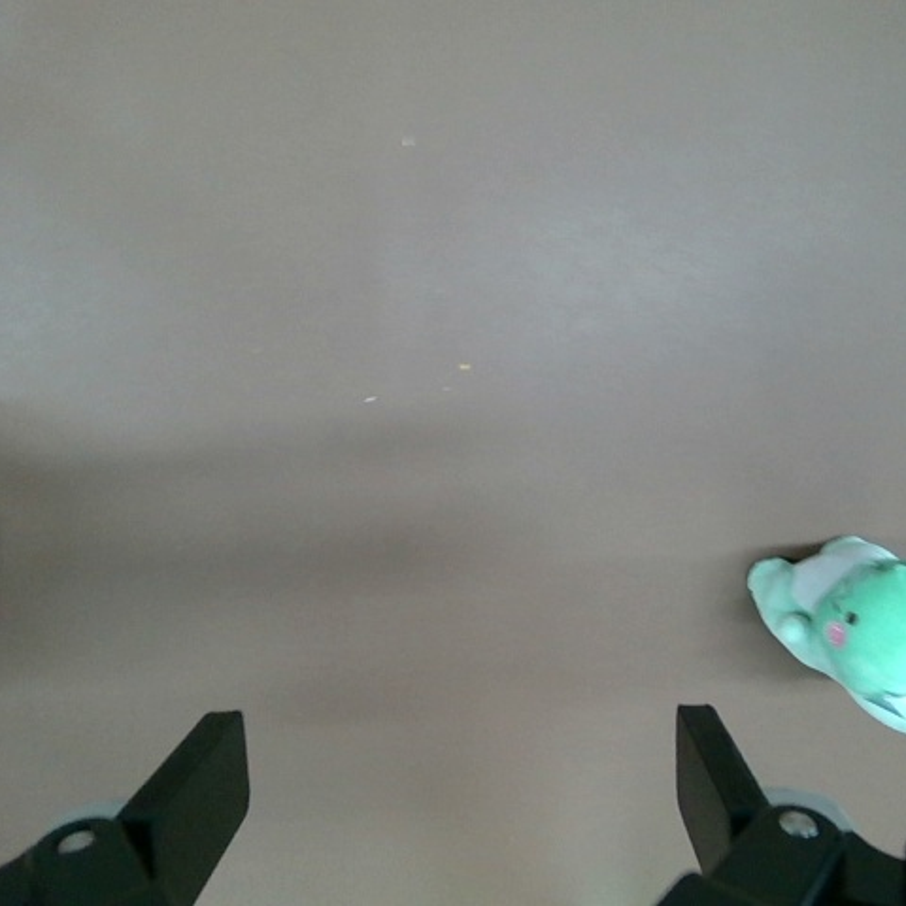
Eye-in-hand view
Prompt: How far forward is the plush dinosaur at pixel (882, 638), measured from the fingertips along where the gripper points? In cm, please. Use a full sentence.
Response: The along-axis distance from the fingertips to the plush dinosaur at pixel (882, 638) works out to 26.9cm.

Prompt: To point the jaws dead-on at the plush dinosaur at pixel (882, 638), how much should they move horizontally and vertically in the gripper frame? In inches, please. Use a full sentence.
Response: Aligning the claw with the plush dinosaur at pixel (882, 638) in the gripper's own frame takes 9.5in to the right and 3.3in down.

